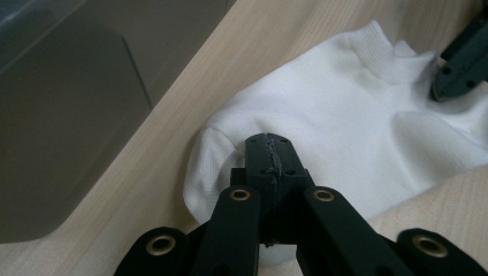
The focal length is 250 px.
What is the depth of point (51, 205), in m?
0.087
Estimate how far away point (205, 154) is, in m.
0.094
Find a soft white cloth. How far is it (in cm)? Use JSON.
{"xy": [383, 142], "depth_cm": 10.8}
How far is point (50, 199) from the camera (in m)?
0.085
